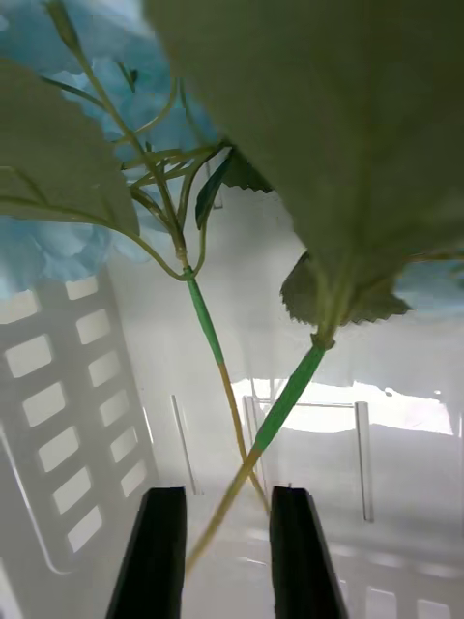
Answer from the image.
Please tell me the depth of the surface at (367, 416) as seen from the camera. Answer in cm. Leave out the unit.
19.0
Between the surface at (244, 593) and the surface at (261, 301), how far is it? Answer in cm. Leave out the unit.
17.1
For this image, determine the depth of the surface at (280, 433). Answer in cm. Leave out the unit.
21.2
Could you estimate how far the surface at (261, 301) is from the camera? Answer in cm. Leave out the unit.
19.2
